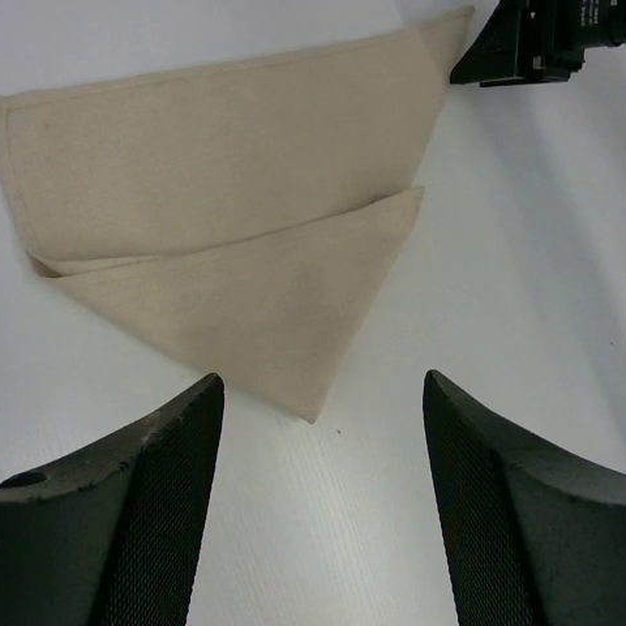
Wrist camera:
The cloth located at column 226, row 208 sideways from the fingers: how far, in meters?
left 0.080
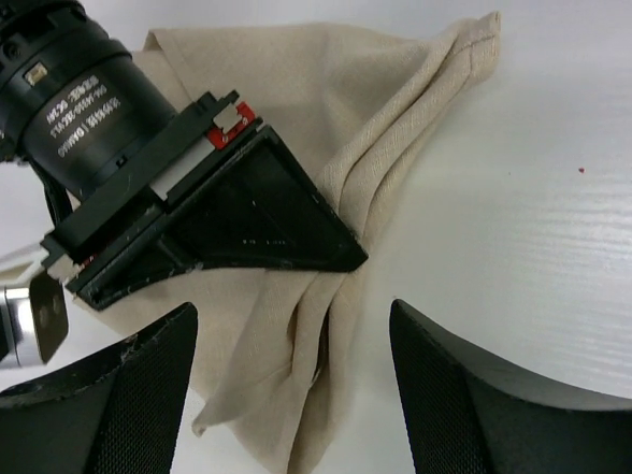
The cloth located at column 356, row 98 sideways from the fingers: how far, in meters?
right 0.034
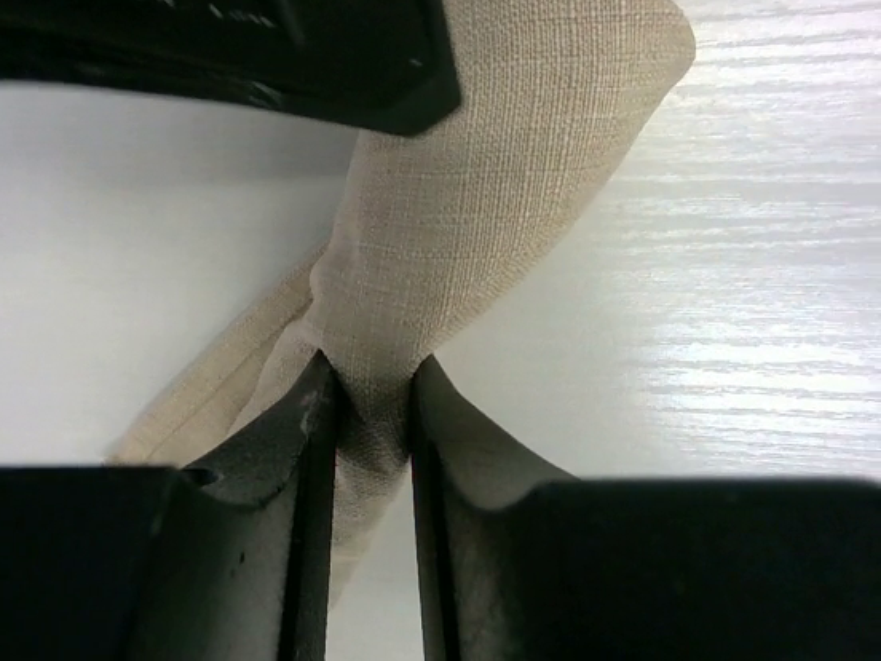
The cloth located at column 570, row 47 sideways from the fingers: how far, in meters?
right 0.034
